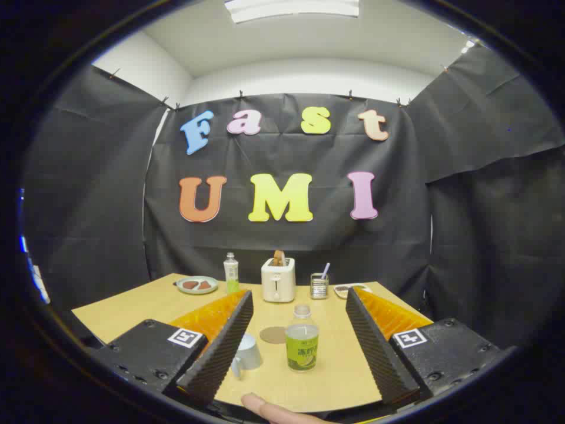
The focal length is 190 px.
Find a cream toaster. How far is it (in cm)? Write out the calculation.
Location: (278, 280)
Opposite edges: (261, 280), (295, 280)
Size in pixels = 295 - 261 = 34 px
Physical size ≈ 12.8 cm
Depth = focal length · physical size / size in pixels = 190 · 12.8 / 34 = 71.5 cm
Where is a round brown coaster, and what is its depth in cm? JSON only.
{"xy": [273, 335], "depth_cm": 41.7}
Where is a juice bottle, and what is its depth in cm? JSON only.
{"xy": [302, 346], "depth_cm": 24.6}
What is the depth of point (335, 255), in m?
0.977
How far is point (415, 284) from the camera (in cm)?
92.7
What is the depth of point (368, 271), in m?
0.965
